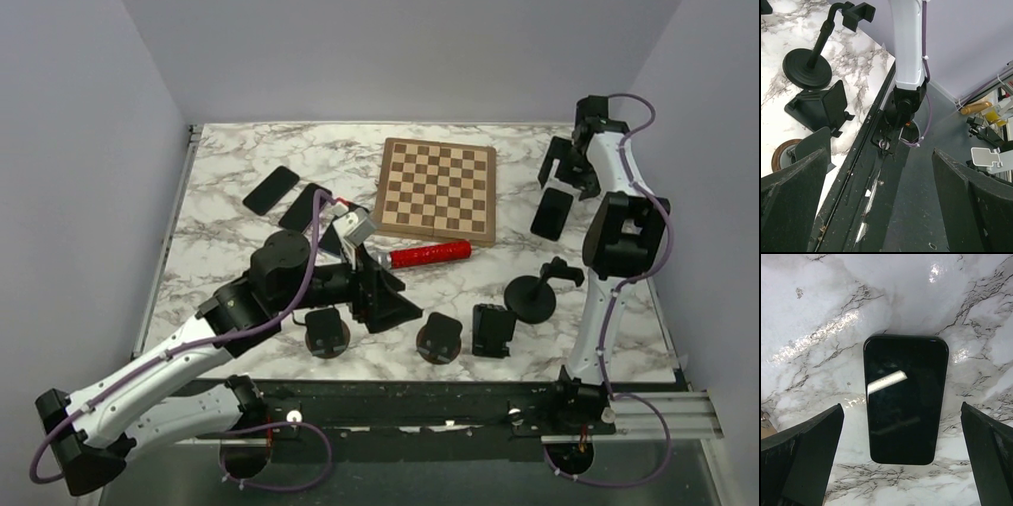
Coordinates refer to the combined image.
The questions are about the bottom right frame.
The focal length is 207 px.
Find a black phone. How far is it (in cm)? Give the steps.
Pixel: (905, 398)
Opposite edges: (866, 398), (942, 401)
Size in the image = √((942 - 866)² + (401 - 398)²) = 76 px
Real size ≈ 7.2 cm
Depth = focal length × real size / size in the image = 207 × 7.2 / 76 = 19.6 cm
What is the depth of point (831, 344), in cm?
17.8
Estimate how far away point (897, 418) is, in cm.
20.4
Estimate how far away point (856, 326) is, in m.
0.17
